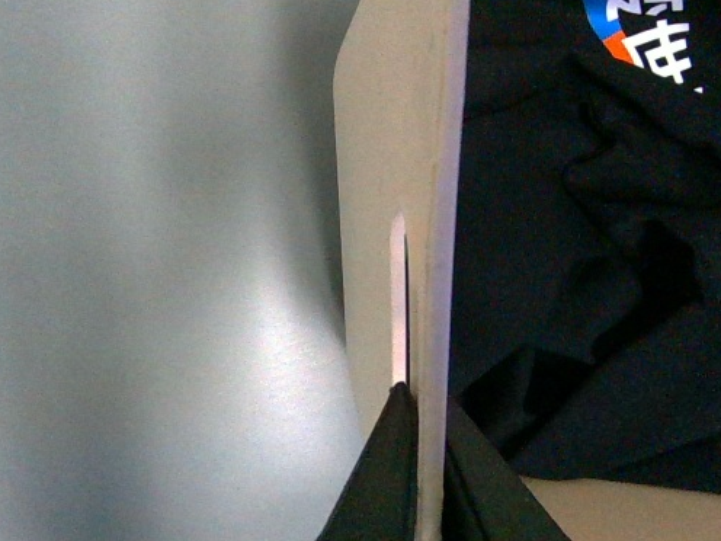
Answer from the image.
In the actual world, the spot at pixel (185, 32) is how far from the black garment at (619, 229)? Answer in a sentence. The distance of the spot at pixel (185, 32) from the black garment at (619, 229) is about 9.8 inches.
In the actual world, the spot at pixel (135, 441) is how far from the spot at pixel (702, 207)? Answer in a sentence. The distance of the spot at pixel (135, 441) from the spot at pixel (702, 207) is about 13.0 inches.
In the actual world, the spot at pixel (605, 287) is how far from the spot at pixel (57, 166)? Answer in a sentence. The distance of the spot at pixel (605, 287) from the spot at pixel (57, 166) is about 11.5 inches.
